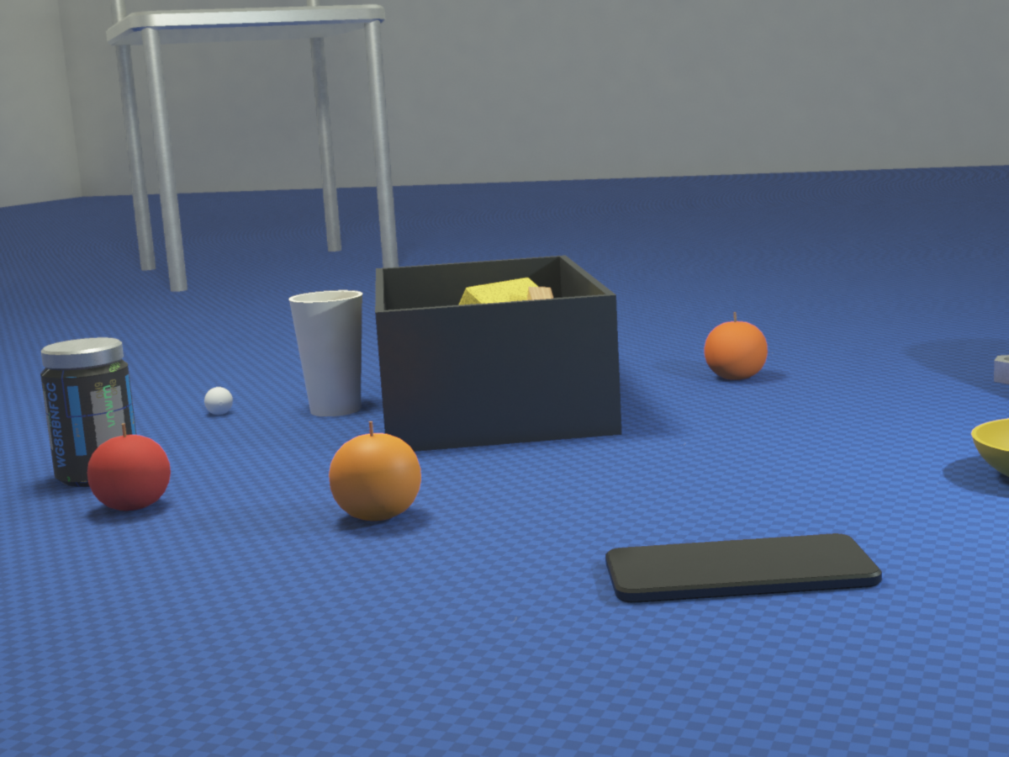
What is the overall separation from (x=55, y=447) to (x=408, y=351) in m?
0.291

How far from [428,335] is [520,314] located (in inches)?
3.06

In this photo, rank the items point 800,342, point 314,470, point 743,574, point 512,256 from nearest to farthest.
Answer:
1. point 743,574
2. point 314,470
3. point 800,342
4. point 512,256

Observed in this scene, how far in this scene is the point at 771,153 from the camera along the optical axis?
427.8cm

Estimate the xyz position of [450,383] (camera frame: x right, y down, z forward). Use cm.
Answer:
(-4.5, 0.4, 107.6)

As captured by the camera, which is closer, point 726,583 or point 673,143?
point 726,583

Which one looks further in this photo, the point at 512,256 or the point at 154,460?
the point at 512,256

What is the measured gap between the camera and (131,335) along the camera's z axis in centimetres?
177.0

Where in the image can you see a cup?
(330,349)

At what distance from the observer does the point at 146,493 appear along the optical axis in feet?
3.112

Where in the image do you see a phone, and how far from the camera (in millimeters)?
(740,568), 755 millimeters

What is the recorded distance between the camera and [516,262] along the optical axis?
4.448ft

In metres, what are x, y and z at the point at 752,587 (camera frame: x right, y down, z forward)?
(0.140, 0.118, 0.733)

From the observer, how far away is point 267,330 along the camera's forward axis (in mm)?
1745

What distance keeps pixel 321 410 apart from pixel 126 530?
0.331 m

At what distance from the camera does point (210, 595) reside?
2.572 feet

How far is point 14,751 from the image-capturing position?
602 mm

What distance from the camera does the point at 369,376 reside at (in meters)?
1.402

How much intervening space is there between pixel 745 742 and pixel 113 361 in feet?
2.119
